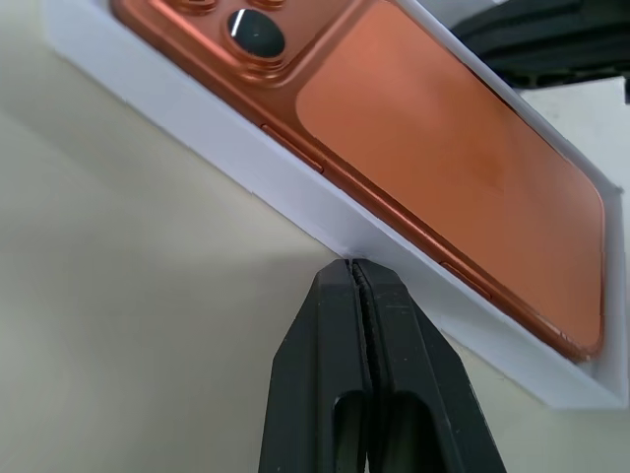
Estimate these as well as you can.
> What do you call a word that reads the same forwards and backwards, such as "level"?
It is called a palindrome.
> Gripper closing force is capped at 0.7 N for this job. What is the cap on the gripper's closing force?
0.7 N
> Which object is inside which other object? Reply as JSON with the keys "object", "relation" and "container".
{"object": "orange phone", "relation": "in", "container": "white box"}
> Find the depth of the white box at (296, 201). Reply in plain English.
The depth is 92 millimeters.
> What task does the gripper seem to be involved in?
handling a boxed phone
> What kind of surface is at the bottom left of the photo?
a plain, pale surface
